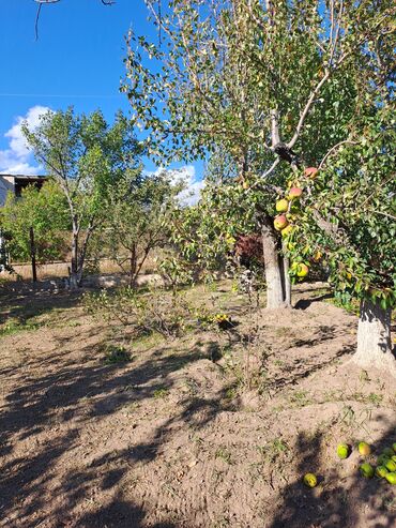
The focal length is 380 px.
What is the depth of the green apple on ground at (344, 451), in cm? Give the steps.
Edges: (343, 443), (343, 459)
True size ≈ 13.1 cm
Size in the image = 459 − 443 = 16 px
Depth = focal length × true size / size in the image = 380 × 13.1 / 16 = 311.1 cm
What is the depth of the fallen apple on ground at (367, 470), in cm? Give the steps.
Edges: (366, 462), (366, 477)
True size ≈ 11.7 cm
Size in the image = 477 − 462 = 15 px
Depth = focal length × true size / size in the image = 380 × 11.7 / 15 = 296.4 cm
